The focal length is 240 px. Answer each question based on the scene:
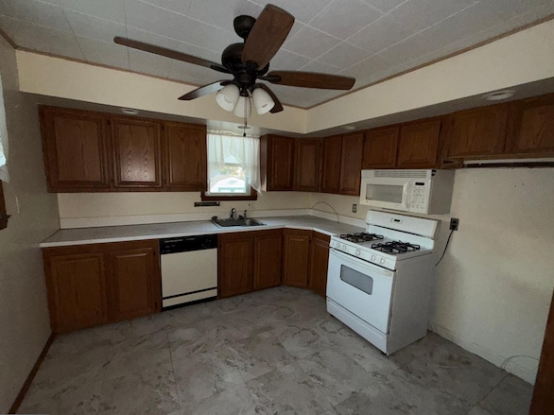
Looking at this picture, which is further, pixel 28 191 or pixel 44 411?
pixel 28 191

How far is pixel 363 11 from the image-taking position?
4.63 ft

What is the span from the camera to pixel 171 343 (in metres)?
2.21

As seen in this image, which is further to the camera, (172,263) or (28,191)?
(172,263)

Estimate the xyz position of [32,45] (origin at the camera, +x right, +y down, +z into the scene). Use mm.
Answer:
(-1882, -1242, 1903)

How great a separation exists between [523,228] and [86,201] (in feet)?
13.8

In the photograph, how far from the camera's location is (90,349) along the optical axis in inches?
83.0

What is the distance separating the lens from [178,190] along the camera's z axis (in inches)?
114

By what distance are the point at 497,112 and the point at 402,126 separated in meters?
0.79

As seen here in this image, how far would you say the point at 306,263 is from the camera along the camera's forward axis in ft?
10.7

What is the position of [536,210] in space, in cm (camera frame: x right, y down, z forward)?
(200, 3, 184)

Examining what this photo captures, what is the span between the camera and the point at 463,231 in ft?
7.42

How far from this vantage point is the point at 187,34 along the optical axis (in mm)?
1697

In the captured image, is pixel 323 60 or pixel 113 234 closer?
pixel 323 60

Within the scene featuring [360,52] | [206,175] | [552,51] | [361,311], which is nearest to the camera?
[552,51]

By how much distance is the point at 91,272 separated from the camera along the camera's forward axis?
234 cm

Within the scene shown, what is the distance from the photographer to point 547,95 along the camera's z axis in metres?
1.57

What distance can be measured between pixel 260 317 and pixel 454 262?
6.75 ft

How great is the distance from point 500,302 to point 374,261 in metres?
1.08

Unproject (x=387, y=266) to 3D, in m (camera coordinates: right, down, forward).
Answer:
(0.97, 0.52, 2.10)

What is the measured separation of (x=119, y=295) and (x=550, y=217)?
3805 mm

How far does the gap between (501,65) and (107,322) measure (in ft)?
12.8

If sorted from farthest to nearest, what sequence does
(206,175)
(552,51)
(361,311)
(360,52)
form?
(206,175)
(361,311)
(360,52)
(552,51)
